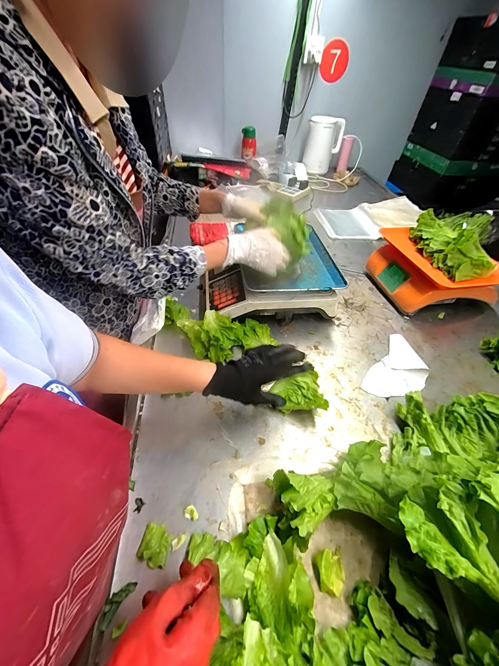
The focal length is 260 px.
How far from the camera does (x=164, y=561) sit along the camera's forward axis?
1.088 feet

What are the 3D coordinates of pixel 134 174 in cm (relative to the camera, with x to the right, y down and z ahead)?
(-21.6, -29.9, 49.3)

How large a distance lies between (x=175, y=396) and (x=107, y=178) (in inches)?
14.66

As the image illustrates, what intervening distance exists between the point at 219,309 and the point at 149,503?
14.76 inches

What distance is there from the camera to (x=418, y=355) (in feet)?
1.93

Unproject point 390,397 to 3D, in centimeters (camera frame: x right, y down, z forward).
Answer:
(28.0, 12.9, 52.0)

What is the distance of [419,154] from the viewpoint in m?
1.41

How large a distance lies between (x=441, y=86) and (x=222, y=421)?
1822 mm

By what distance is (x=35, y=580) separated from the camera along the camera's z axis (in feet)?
0.52

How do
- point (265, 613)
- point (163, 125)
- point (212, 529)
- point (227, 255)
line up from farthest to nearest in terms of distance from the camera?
1. point (163, 125)
2. point (227, 255)
3. point (212, 529)
4. point (265, 613)

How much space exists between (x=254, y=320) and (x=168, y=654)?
52.8 centimetres

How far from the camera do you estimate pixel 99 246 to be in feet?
1.25

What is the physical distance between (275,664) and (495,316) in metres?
0.88

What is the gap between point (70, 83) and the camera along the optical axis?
0.31m

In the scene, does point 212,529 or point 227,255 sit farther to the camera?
point 227,255

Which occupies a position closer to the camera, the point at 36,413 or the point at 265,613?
the point at 36,413

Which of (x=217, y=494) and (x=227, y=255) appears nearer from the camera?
(x=217, y=494)

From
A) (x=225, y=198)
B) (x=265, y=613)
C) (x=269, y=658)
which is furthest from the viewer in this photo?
(x=225, y=198)

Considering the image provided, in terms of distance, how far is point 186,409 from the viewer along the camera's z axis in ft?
1.58

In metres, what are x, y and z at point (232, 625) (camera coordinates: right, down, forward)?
(-0.019, 0.330, 0.295)

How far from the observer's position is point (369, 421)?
1.591 ft

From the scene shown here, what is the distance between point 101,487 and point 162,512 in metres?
0.20

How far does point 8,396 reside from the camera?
17.5 centimetres
